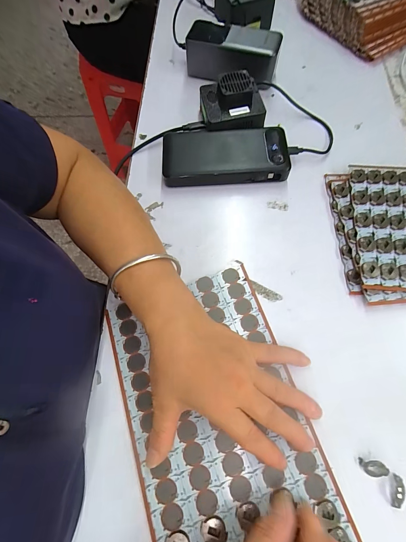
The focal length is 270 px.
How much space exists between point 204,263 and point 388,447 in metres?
0.240

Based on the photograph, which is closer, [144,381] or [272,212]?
[144,381]

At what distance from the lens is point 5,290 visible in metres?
0.172

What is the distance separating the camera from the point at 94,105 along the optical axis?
1.029 meters

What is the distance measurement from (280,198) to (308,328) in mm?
162

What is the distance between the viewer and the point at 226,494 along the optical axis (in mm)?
227

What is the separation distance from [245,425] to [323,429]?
0.263 ft

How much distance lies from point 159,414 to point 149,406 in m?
0.029

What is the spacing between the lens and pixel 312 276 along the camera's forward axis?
0.298 metres

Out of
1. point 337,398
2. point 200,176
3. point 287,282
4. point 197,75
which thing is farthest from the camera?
point 197,75

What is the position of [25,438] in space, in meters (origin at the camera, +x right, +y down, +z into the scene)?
(-0.116, 0.110, 0.176)

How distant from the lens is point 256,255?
0.310 metres

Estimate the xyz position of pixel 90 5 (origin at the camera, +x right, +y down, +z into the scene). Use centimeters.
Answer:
(-26.4, -62.0, 63.0)

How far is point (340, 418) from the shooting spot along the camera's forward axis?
0.813 feet

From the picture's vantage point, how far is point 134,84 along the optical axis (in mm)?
829

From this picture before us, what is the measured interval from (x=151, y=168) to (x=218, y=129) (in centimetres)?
11.0

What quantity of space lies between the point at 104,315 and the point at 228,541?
22.2 cm

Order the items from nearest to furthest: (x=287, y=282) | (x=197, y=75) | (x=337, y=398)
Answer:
(x=337, y=398)
(x=287, y=282)
(x=197, y=75)

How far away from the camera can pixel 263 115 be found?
13.96 inches

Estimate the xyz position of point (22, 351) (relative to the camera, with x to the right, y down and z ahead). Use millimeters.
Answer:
(-119, 53, 178)

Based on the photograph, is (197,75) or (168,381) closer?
(168,381)

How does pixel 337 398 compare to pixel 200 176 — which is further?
pixel 200 176

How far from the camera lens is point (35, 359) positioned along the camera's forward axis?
0.605 ft
